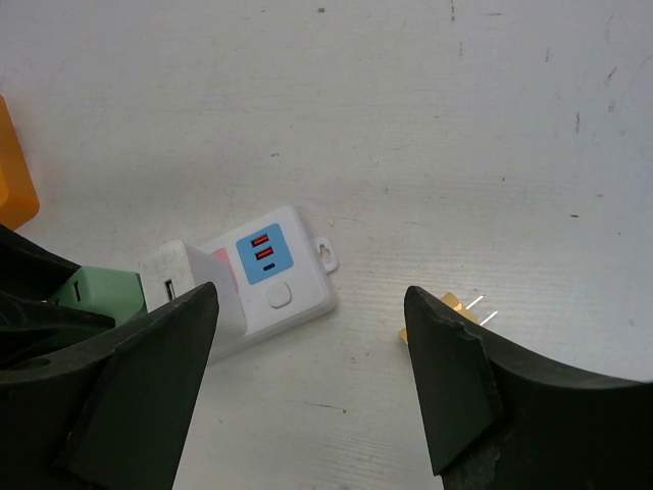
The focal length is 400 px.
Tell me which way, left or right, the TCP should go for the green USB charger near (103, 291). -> That's left.
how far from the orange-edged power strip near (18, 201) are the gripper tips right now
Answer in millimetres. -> My estimate: 336 mm.
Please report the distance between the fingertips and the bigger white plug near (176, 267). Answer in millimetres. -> roughly 108 mm
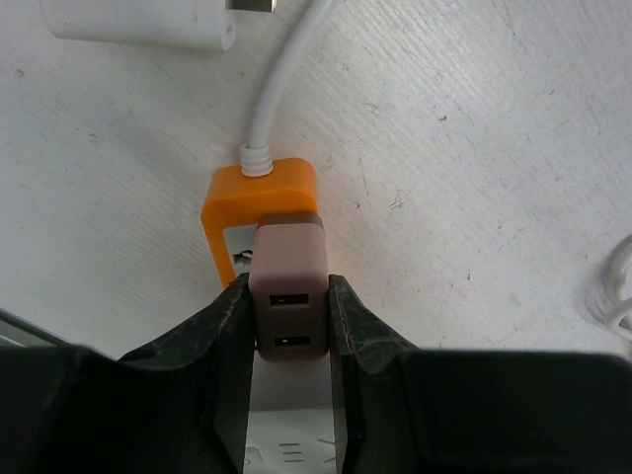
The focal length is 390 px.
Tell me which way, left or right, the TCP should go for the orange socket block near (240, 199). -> That's left.
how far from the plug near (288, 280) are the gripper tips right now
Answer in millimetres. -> My estimate: 26 mm.
